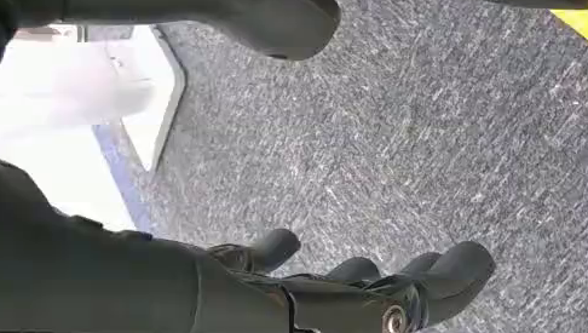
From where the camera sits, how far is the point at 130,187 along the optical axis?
7.203 ft

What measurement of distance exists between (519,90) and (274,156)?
0.736 m

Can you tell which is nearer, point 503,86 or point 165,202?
point 503,86

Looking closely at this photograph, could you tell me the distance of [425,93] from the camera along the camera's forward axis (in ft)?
3.184

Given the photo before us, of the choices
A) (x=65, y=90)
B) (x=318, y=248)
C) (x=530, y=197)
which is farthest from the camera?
(x=65, y=90)

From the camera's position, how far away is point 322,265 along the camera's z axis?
4.068 ft

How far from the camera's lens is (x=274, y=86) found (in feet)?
4.587

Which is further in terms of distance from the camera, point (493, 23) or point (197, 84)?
point (197, 84)

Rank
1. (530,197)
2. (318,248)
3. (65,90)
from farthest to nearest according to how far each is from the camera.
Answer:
1. (65,90)
2. (318,248)
3. (530,197)

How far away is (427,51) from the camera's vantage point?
96.6 centimetres

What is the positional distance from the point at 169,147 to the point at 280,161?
716mm

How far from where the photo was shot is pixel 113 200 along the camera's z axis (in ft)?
6.911

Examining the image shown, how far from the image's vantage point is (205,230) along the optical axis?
5.695ft

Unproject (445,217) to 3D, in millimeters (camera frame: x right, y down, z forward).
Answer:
(278, 93, 932)

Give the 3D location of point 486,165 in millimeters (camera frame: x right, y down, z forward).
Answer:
(327, -2, 857)

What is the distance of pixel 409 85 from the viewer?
1006mm

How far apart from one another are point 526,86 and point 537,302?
0.340 meters

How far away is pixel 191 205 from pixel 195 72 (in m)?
0.446

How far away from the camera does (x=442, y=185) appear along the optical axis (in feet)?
3.080

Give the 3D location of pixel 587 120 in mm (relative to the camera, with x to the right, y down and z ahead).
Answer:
(424, -67, 713)

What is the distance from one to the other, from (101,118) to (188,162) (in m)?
0.335

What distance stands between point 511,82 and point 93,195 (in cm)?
170.5

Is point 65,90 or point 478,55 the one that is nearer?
point 478,55
